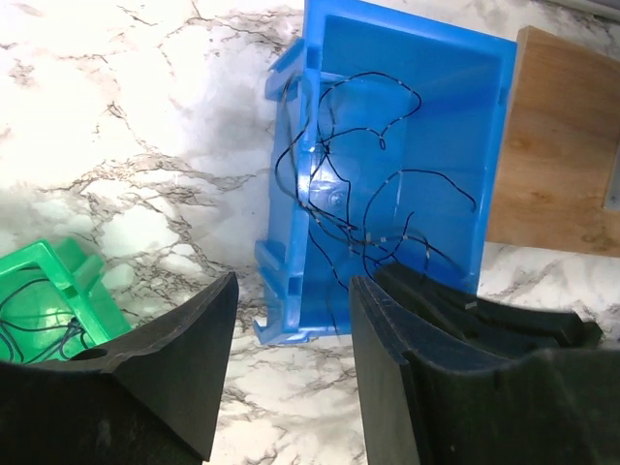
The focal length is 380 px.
### is the bin at (455, 107) on the gripper's right side
Format: JSON
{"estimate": true}

### Approach-axis distance from fingertips to the bin at (455, 107), please. (in cm) A rough figure will do. Format: JSON
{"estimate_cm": 18}

